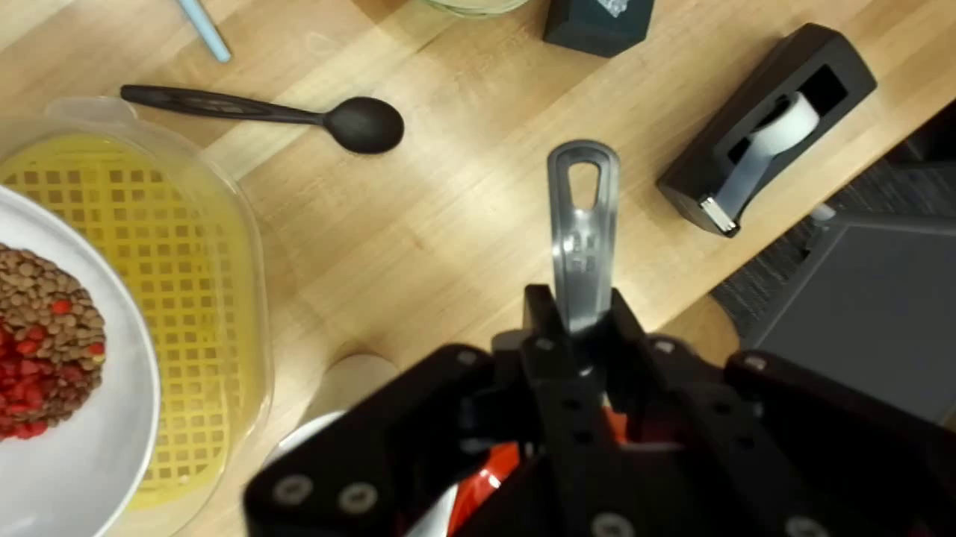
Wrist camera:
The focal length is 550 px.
Question: From the camera's view, the space between the measuring scoop at column 585, row 231 and the tape dispenser at column 773, row 123 lies on which side of the tape dispenser at column 773, row 123, right or left?
Answer: Left.

Question: Which way should I slide the crop box to centre the tape dispenser at column 773, row 123, left or right?
Answer: Right.

Question: If this image were projected onto a thin translucent screen, which side of the measuring scoop at column 585, row 231 would the black spoon at column 366, row 126 seem to be on, right or left, to someone standing beside the projector?
Answer: Left.

Question: If the photo is trimmed a little at a time from the top, which of the tape dispenser at column 773, row 123 or the measuring scoop at column 585, row 231 gets cut off first?
Answer: The tape dispenser.

